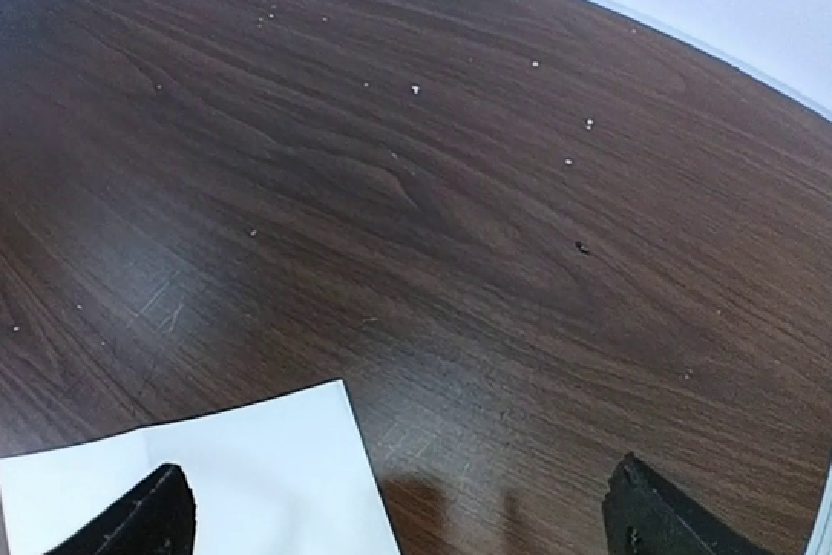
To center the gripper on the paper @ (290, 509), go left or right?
The answer is left.
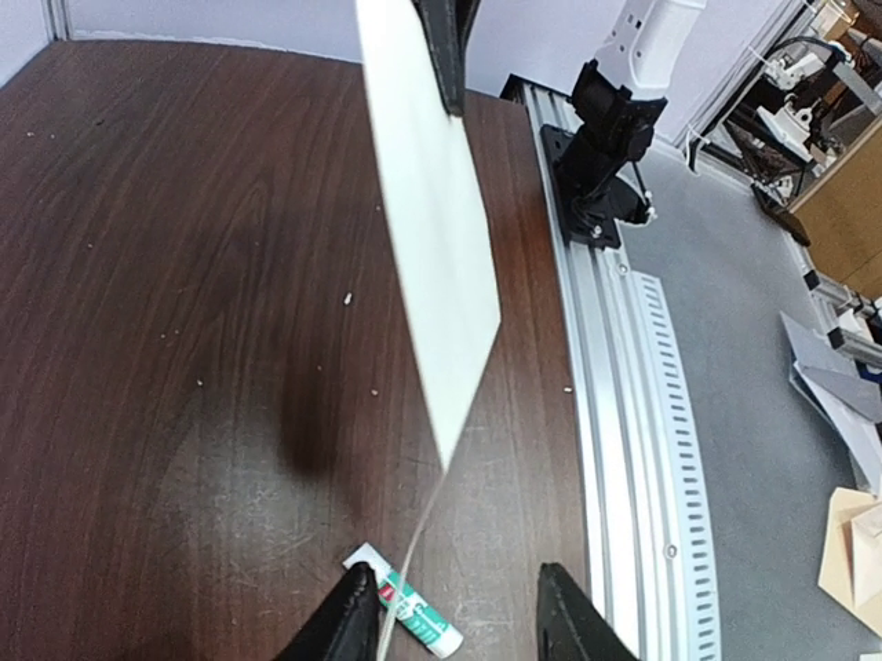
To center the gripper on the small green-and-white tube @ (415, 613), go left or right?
The answer is left.
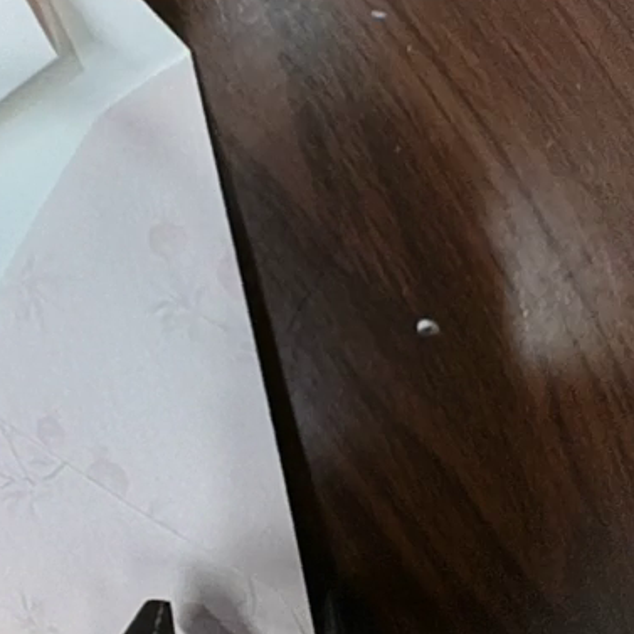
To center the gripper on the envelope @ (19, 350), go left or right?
The answer is left.
